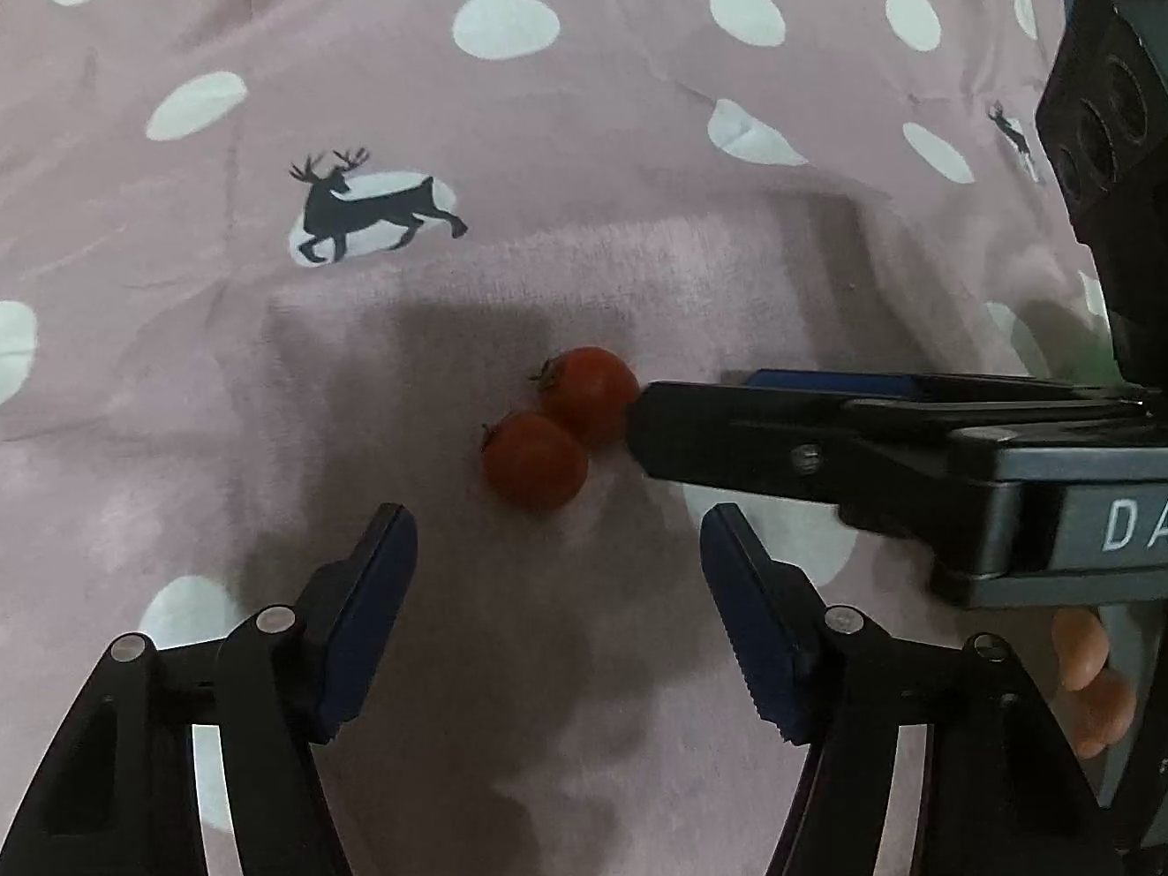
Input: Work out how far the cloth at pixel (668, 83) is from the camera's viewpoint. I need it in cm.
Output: 28.6 cm
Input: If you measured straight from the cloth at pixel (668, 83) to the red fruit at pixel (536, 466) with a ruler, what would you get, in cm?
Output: 25.2 cm
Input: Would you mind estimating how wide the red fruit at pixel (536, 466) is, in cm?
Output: 3.0 cm
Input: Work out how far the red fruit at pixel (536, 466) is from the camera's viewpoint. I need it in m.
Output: 0.143 m
